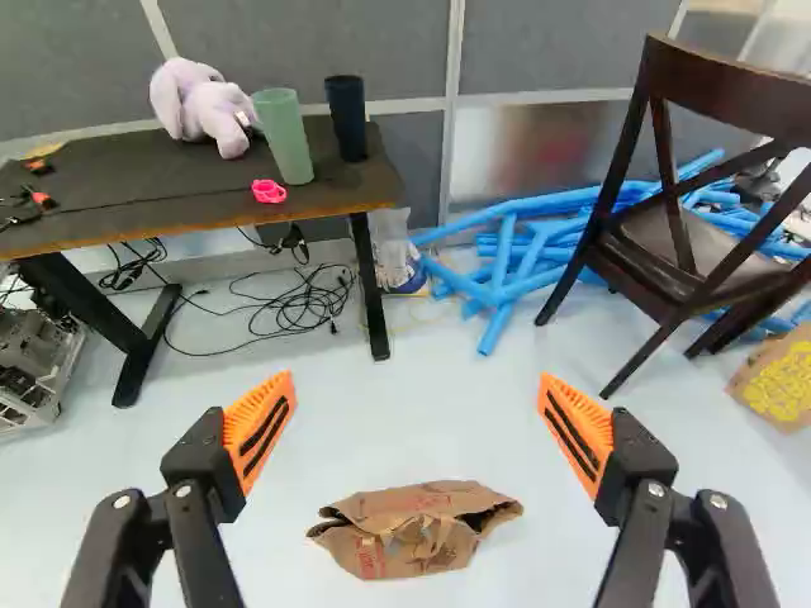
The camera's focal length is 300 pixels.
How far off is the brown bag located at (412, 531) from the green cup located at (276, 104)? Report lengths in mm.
847 millimeters
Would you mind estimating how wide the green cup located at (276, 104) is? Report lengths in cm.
7.9 centimeters
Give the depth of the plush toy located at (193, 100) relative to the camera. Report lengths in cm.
76.9 centimeters
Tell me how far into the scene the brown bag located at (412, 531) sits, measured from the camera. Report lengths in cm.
56.9 centimeters
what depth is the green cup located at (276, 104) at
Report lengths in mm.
565 millimeters
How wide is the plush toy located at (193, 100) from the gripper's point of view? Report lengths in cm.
26.5 centimeters
